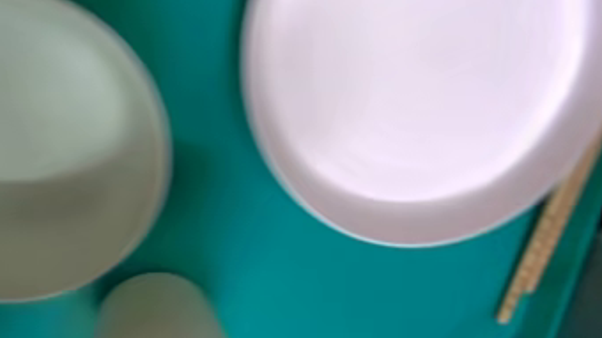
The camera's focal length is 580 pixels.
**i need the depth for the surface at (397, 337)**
33.6 cm.

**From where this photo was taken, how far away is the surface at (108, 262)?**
22.0 cm.

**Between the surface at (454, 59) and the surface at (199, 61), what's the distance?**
12.1 cm.

